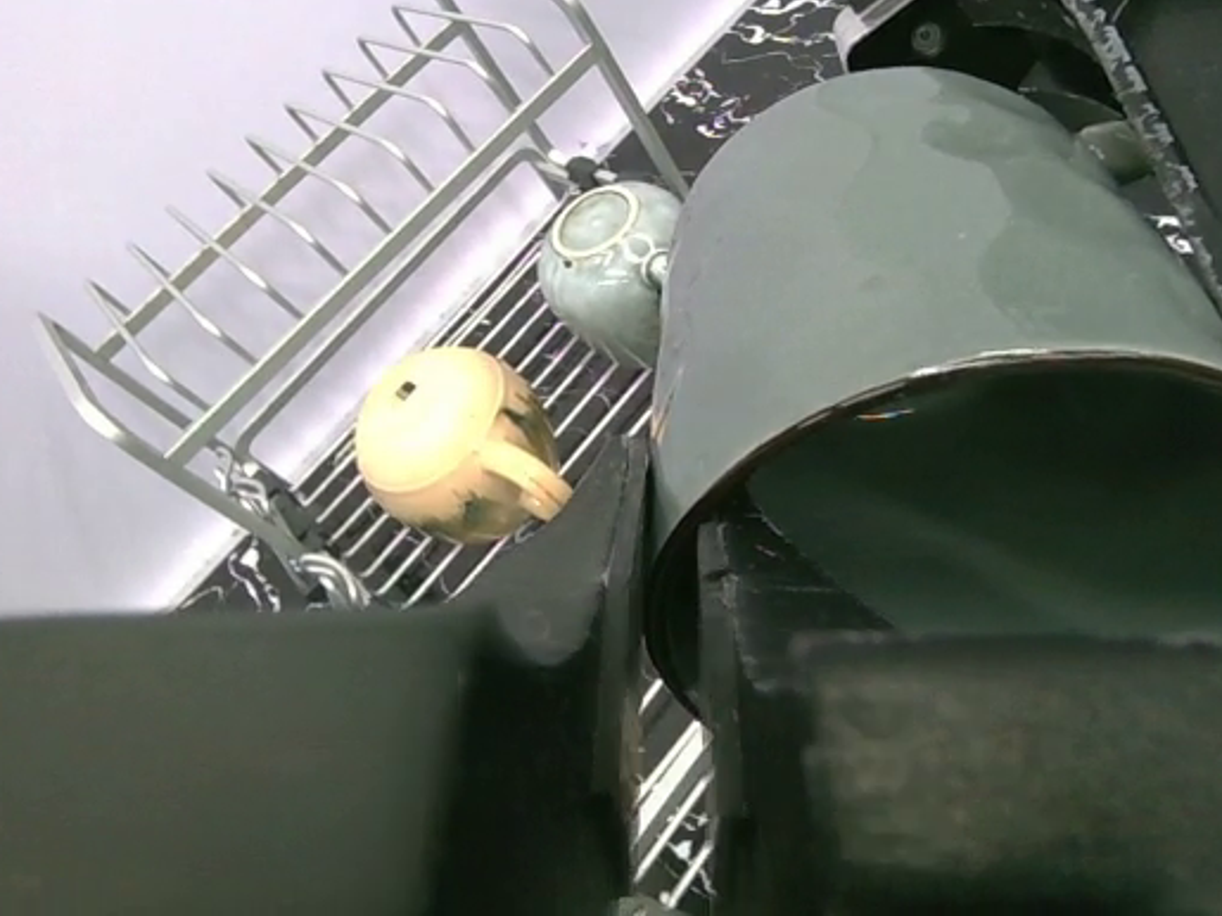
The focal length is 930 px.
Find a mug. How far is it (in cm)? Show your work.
Pixel: (603, 257)
Endpoints: (592, 345), (617, 183)
Apparent size = √((617 - 592)² + (345 - 183)²) = 164 px
Real size ≈ 9.2 cm
Depth = focal length · real size / apparent size = 930 · 9.2 / 164 = 52.2 cm
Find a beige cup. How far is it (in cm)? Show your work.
Pixel: (456, 447)
Endpoints: (419, 355), (489, 539)
Apparent size = √((489 - 419)² + (539 - 355)²) = 197 px
Real size ≈ 10.5 cm
Depth = focal length · real size / apparent size = 930 · 10.5 / 197 = 49.6 cm
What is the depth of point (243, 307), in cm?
67.4
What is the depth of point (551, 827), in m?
0.060
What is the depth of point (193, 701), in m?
0.032
